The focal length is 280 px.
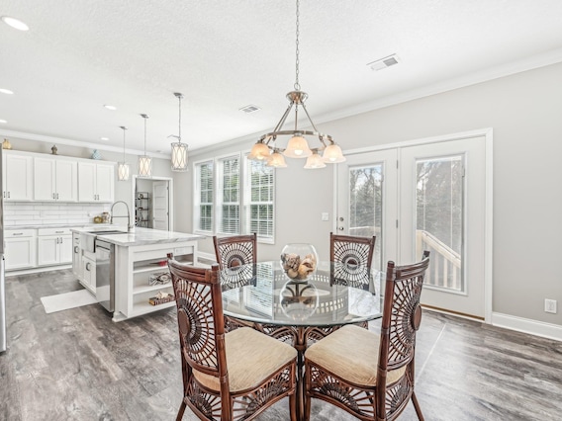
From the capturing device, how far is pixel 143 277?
11.2 feet

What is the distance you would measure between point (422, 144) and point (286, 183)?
234 cm

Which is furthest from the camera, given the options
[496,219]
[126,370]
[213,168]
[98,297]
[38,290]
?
[213,168]

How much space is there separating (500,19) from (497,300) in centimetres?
264

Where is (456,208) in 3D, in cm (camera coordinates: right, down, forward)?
(201, -3, 308)

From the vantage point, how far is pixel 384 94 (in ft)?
11.5

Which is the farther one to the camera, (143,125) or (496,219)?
(143,125)

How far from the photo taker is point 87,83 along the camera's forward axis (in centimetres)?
345

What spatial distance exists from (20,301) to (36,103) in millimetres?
2755

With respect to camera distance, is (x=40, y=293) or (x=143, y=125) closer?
(x=40, y=293)

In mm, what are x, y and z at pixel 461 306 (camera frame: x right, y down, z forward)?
(2055, 1095, 3055)

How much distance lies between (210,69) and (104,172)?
4.75 m

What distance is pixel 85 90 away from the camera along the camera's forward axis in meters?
3.66

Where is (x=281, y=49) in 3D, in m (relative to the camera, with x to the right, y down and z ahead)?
(0.01, -1.51, 2.61)

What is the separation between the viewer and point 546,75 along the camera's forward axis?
8.40 ft

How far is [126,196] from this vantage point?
7.06 meters

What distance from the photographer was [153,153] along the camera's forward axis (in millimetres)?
7500

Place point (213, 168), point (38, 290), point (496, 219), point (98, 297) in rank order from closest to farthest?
point (496, 219) < point (98, 297) < point (38, 290) < point (213, 168)

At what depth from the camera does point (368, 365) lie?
1387 millimetres

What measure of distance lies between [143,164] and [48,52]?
1.56m

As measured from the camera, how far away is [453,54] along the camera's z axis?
8.52 feet

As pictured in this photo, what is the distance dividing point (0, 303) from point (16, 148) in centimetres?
473

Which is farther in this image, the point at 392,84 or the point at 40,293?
the point at 40,293
